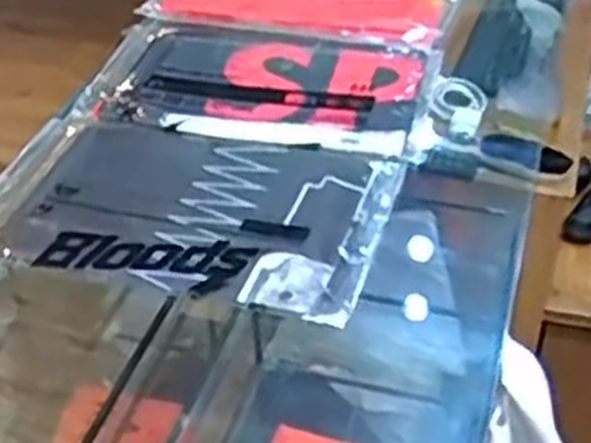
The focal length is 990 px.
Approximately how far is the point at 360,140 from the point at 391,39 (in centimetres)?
19.2

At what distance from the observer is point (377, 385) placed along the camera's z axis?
162.1 cm

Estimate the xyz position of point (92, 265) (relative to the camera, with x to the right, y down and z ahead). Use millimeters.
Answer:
(-139, 30, 664)

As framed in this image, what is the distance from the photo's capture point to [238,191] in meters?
0.750

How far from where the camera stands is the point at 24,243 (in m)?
0.694

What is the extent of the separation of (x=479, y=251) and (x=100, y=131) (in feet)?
2.777

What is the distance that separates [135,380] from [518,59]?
30.27 inches

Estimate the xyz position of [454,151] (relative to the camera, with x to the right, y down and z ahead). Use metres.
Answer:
(0.233, -0.104, 1.501)

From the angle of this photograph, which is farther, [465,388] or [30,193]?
[465,388]

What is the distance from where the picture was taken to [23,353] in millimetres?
2100

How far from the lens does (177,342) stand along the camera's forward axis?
5.002ft

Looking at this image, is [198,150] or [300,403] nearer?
[198,150]

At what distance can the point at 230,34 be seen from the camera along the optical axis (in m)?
0.953

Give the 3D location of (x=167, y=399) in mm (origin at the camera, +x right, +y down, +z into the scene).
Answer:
(-205, 283, 1554)

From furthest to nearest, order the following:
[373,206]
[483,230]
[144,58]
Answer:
[483,230] → [144,58] → [373,206]

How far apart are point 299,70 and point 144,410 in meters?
0.806

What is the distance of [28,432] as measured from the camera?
211.7 cm

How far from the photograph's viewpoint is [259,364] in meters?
1.553

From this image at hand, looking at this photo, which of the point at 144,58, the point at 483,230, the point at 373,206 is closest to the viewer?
the point at 373,206

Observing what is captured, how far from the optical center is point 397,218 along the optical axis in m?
1.545

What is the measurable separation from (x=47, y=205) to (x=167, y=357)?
82.6 centimetres

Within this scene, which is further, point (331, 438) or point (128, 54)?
point (331, 438)

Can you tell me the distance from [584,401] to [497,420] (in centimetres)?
53.2
